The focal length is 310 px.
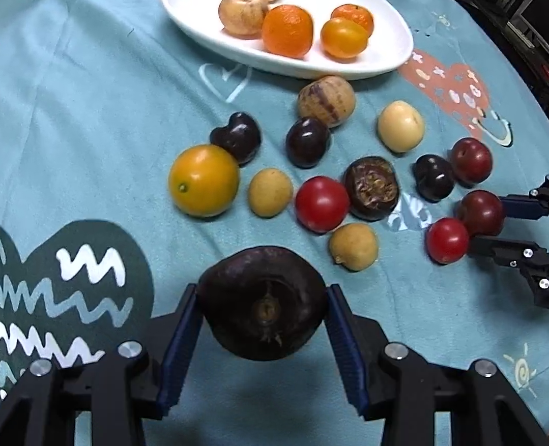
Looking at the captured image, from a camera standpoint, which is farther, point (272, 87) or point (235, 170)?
point (272, 87)

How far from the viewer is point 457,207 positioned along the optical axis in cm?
20.6

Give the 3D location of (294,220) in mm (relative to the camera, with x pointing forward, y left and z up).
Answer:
(185, -12, 1)

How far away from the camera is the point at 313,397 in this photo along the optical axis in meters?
0.145

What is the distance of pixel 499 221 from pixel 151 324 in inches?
8.97

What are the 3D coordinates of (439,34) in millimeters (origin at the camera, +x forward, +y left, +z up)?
(338, -237, 263)

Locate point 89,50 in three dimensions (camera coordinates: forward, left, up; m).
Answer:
(0.204, 0.158, 0.147)

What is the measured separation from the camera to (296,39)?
0.667 feet

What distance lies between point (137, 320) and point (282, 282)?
0.082m

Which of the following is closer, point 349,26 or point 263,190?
point 263,190

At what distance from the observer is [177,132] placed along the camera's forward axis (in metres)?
0.191

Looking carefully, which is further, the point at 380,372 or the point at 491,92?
the point at 491,92

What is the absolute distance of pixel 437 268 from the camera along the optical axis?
19.4 cm

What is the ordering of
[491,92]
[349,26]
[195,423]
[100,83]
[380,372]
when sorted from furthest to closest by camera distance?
[491,92], [349,26], [100,83], [195,423], [380,372]

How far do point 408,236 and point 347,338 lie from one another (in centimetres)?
13.3

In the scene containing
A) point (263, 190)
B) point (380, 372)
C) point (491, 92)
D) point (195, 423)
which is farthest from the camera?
point (491, 92)

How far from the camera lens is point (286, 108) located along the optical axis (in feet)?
0.719

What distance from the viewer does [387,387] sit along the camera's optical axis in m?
0.070

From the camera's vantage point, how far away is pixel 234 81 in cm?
21.9

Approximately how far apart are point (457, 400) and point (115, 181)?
0.633 ft

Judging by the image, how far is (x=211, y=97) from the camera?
203mm

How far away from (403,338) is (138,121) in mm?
219

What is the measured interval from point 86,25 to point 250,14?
0.162 m
